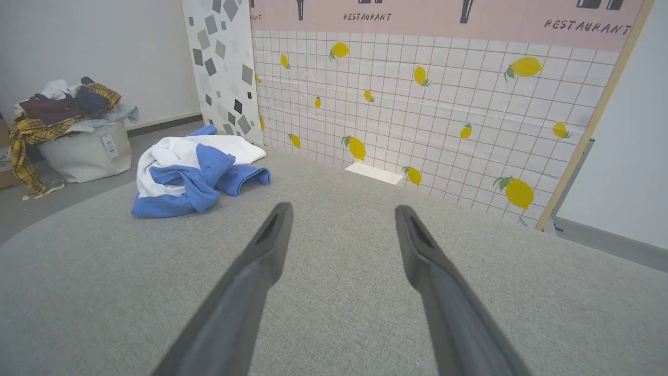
Does the point at [204, 100] lie beyond 300 cm of the camera? Answer yes or no.
no
Which object, the point at [164, 89] or the point at [249, 136], has more distance to the camera?
the point at [164, 89]
the depth at the point at [308, 117]? A rough figure will do.
115 cm
What's the camera's distance to the point at [81, 150]? A rough figure will do.
111 cm
The point at [204, 100] and the point at [123, 282]: distance? A rough figure will do.
150 cm
Give an estimate of the distance between the point at [81, 150] and the point at [249, 136]. A rough figure will do.
75 cm
